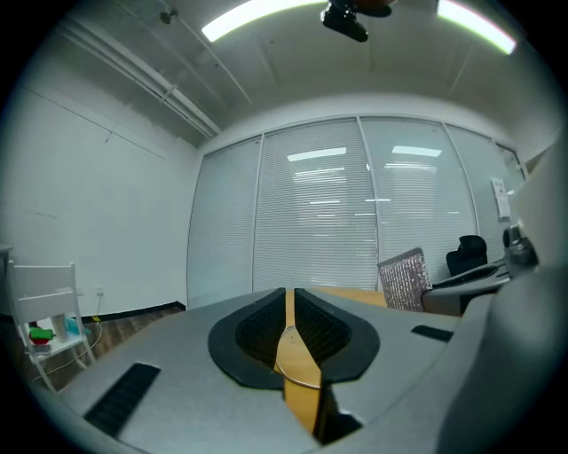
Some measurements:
The depth at the surface at (353, 199) is 93.9 centimetres.
The distance between the lens and the surface at (221, 176) is 144.1 centimetres.
The cloth at (403, 282) has a depth from the camera of 13.4 centimetres.
The depth at the surface at (238, 293) is 119.9 centimetres.
The z-distance from the camera to the surface at (299, 233) is 106.3 centimetres.
Checking the surface at (235, 238) against the surface at (355, 241), the one with less depth is the surface at (355, 241).
Going straight from the cloth at (403, 282) to the surface at (221, 176) covers 172.6 centimetres.
Looking through the camera, the surface at (315, 104) is about 111.8 centimetres away.
